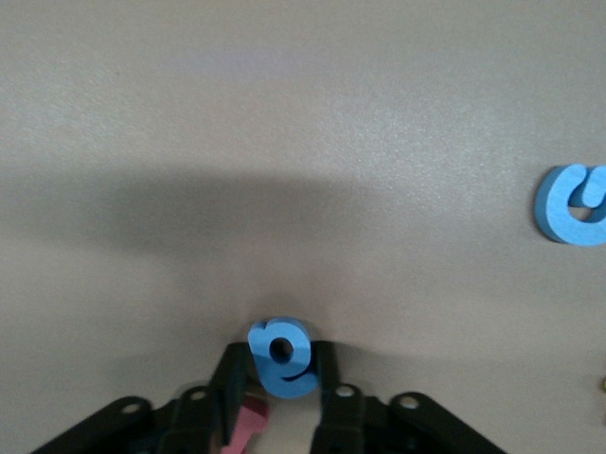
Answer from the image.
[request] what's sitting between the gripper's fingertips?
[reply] a blue letter-shaped piece
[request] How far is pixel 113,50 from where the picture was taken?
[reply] 5.6 in
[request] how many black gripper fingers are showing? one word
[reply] Two
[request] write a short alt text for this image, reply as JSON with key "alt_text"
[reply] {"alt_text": "Black robot gripper at a blue letter-like piece on a plain pale surface, with another blue piece off to the right"}
